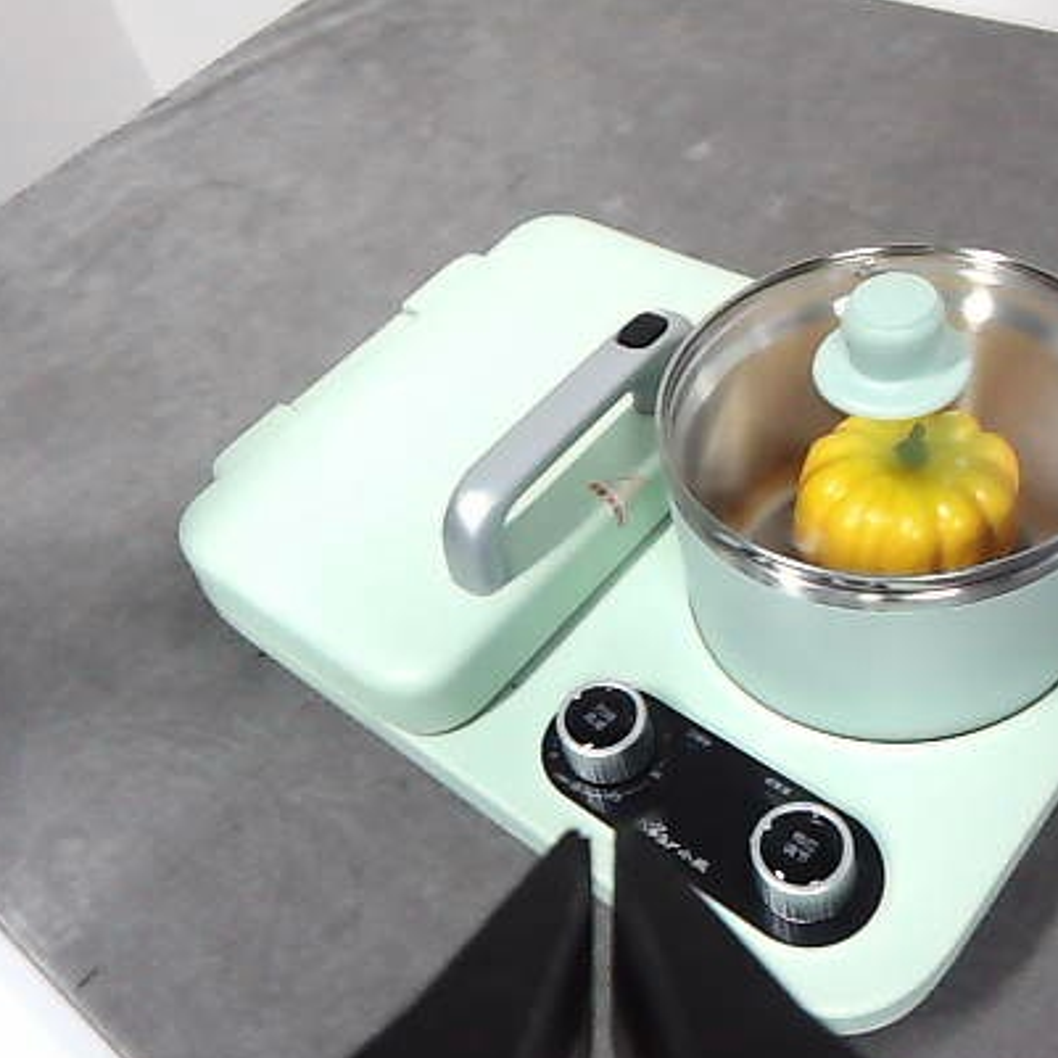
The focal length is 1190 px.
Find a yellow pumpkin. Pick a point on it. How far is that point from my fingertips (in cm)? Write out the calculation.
Where the fingertips would meet: at (606, 867), depth ≈ 12.3 cm
Yellow pumpkin: at (901, 494), depth ≈ 41.8 cm
Ahead = object depth - fingertip depth = 41.8 - 12.3 = 29.5 cm
Right of the fingertips ≈ 10.6 cm
Down from the fingertips ≈ -6.0 cm
Straight-line distance = sqrt(ahead^2 + right^2 + down^2) = sqrt(29.5^2 + 10.6^2 + (-6.0)^2) = 31.9 cm
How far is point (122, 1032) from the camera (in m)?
0.461
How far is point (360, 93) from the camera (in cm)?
87.4
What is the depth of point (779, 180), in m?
0.720
